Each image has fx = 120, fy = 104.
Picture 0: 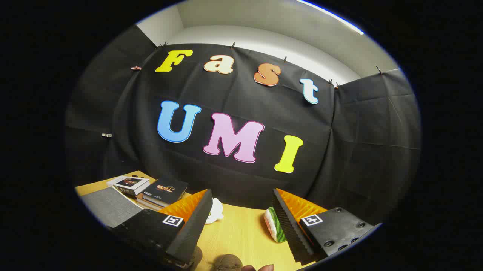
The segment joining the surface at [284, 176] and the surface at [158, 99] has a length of 121.2 cm.
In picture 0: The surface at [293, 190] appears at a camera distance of 91.4 cm.
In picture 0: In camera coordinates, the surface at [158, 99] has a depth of 74.9 cm.
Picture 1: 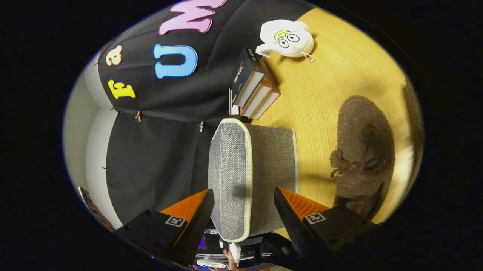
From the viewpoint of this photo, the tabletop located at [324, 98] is 20.1 cm away.
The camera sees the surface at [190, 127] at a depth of 109.9 cm.
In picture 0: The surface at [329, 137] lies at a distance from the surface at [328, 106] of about 36.3 cm.
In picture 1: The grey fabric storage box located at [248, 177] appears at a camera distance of 17.3 cm.
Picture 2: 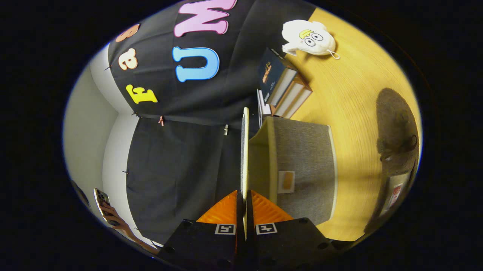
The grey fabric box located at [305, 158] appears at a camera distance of 19.3 cm.
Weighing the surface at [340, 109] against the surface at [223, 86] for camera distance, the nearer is the surface at [340, 109].
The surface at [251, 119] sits 110.5 cm from the camera.
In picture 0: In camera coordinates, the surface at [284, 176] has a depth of 90.0 cm.
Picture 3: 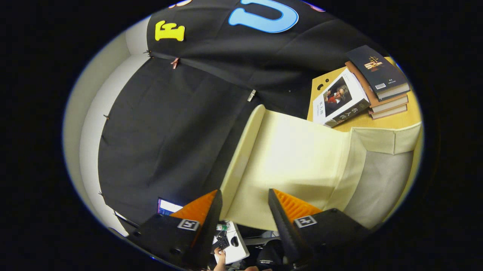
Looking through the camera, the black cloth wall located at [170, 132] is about 68.9 cm away.
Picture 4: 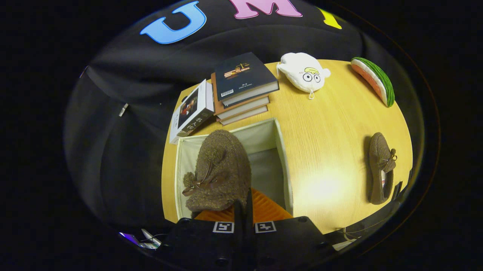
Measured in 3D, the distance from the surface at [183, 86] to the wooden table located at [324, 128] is 78.7 cm.
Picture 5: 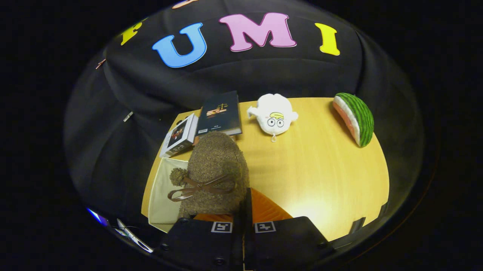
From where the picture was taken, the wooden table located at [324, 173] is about 34.4 cm away.
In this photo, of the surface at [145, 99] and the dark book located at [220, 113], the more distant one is the surface at [145, 99].
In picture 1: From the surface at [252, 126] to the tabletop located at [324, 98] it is 16.7 cm.
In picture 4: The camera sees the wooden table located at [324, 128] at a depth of 30.8 cm.
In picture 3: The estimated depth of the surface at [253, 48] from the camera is 52.7 cm.
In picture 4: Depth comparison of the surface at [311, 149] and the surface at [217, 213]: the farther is the surface at [311, 149].
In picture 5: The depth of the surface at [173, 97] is 70.2 cm.
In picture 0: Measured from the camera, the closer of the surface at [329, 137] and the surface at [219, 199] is the surface at [219, 199].
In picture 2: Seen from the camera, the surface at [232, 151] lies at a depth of 109.9 cm.
